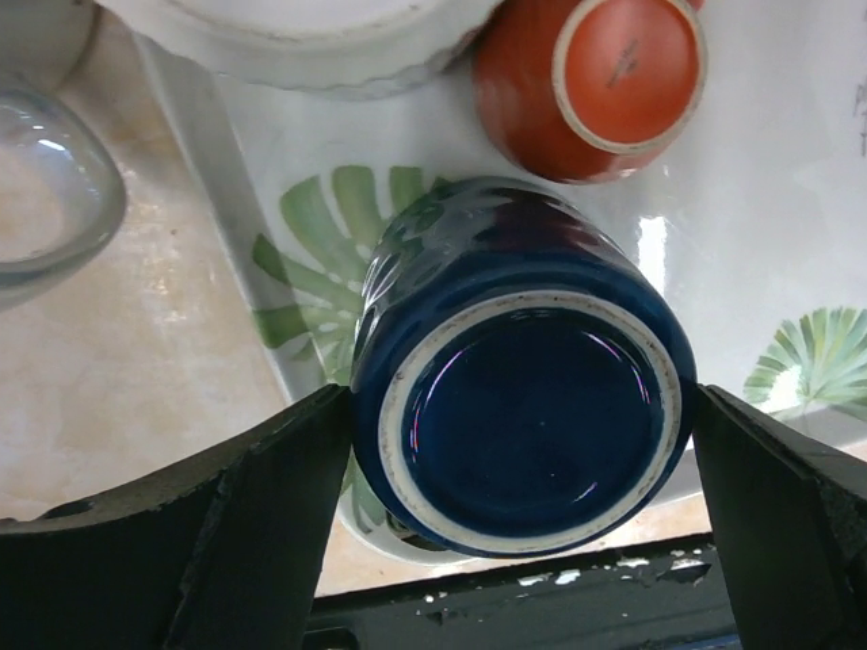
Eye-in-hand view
Tapping the orange cup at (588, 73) on its left edge sends it which way, away from the centre or toward the centre of the image? Format: JSON -> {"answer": "away from the centre"}
If a horizontal line swept up the image from its bottom edge, which would it touch first, the mug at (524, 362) or the orange cup? Format: JSON -> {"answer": "the mug"}
Would a gripper entering from the left border of the photo reach the orange cup sooner than one entering from the right border? Format: JSON -> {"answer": "no"}
If the screen darkens row by row starting at the bottom, which of the mug or the orange cup goes dark first? Format: JSON -> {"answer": "the mug"}
